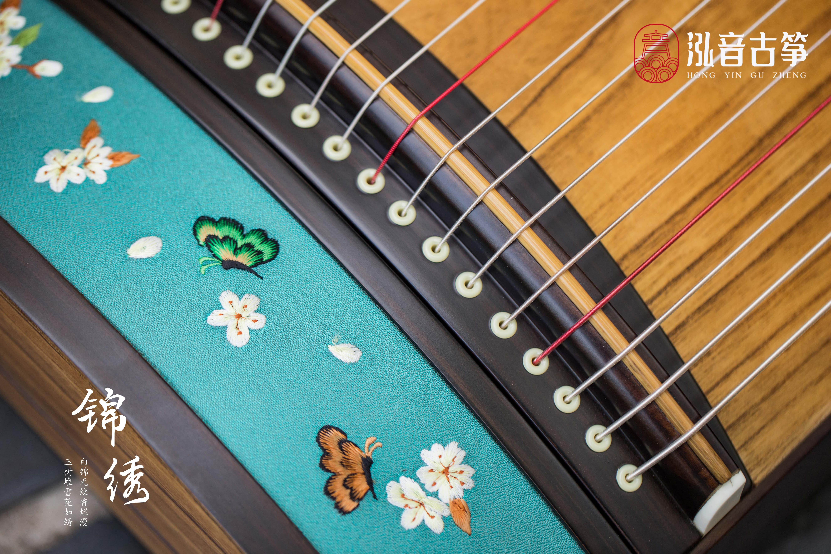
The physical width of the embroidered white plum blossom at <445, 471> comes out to 19 mm.
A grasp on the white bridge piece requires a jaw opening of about 8 mm.
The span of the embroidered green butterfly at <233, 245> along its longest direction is 29 mm.
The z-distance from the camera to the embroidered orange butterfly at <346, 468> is 215 mm.
